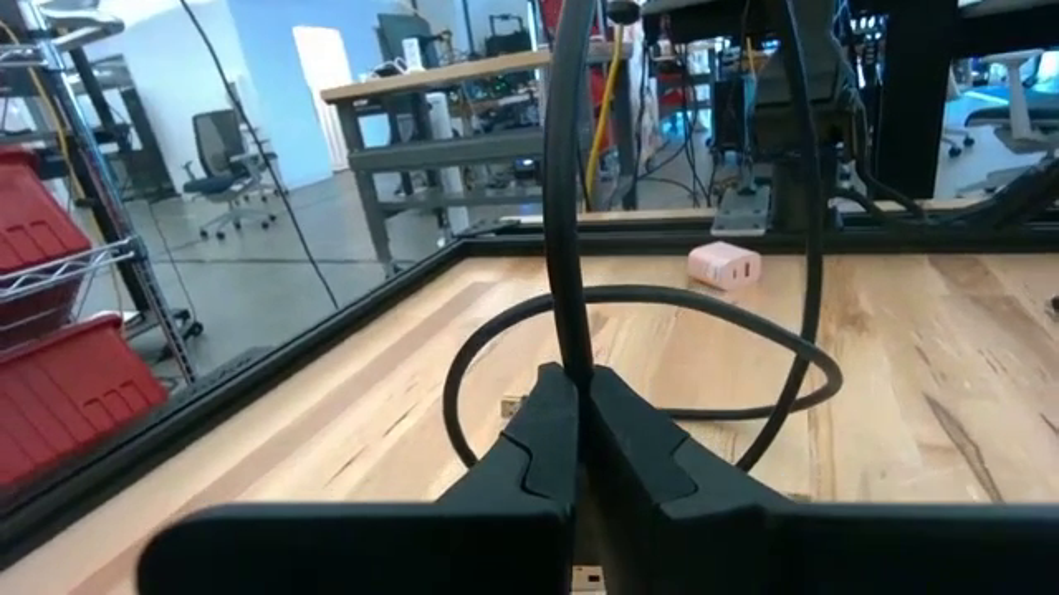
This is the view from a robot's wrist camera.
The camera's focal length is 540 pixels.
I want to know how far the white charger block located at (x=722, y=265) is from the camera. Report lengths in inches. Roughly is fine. Estimated at 16 inches.
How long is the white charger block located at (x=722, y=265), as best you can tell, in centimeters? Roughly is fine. 6 centimeters or so.
